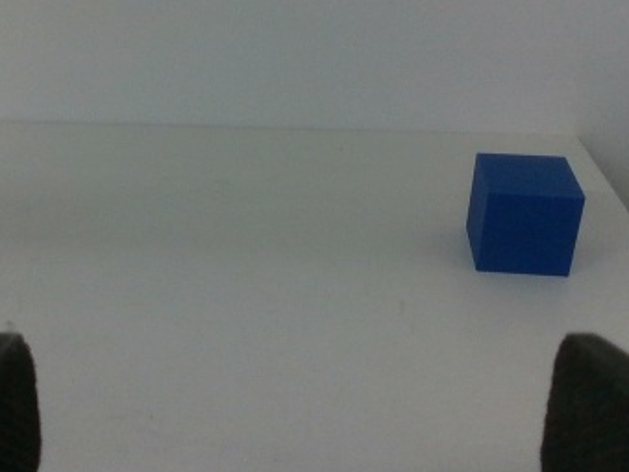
**Tell me if the blue cube at (526, 213) would slide into a 40 millimeters opening without touching the sides.**
no

**How far is the blue cube at (526, 213) from me, looking through this camera? Reply in plain English.**
I'd estimate 455 millimeters.

